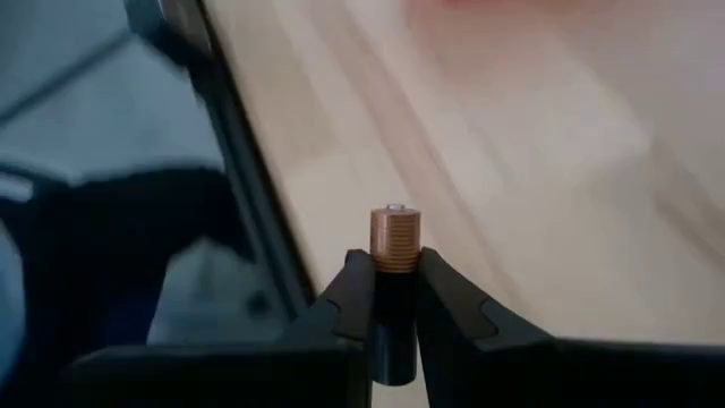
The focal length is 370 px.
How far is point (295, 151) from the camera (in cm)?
23.7
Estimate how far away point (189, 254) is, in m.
0.24
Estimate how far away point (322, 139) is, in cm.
23.3
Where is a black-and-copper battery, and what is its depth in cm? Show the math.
Pixel: (393, 220)
Edges: (395, 204), (395, 385)
Size in the image = 385 - 204 = 181 px
Physical size: about 4.5 cm
Depth = focal length * physical size / size in the image = 370 * 4.5 / 181 = 9.2 cm
